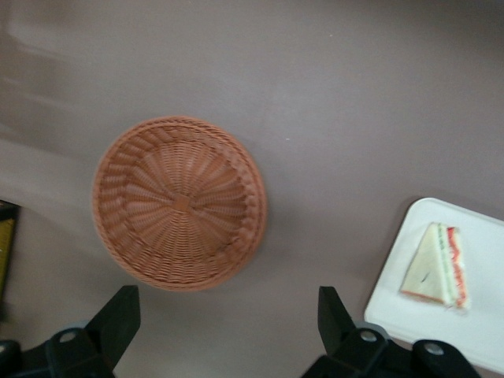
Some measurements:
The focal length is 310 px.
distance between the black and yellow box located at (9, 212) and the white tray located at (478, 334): 88.9 cm.
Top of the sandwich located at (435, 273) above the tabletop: 9.8 cm.
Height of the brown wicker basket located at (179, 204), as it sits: 5.6 cm.
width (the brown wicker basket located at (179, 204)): 28.8 cm.
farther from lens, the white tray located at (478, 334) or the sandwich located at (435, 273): The white tray.
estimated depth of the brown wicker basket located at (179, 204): 54.0 cm.
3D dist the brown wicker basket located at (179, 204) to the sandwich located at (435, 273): 44.0 cm.
